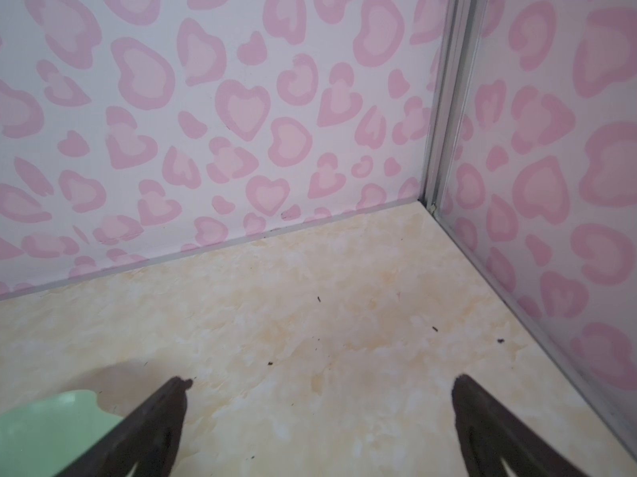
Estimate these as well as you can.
1. camera to the mint-green fruit bowl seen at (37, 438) distance pls
Tell me briefly.
Roughly 23.7 centimeters from the viewpoint.
2. Figure out whether the mint-green fruit bowl lies left or right of the hand. Tell me briefly.
Left, no doubt.
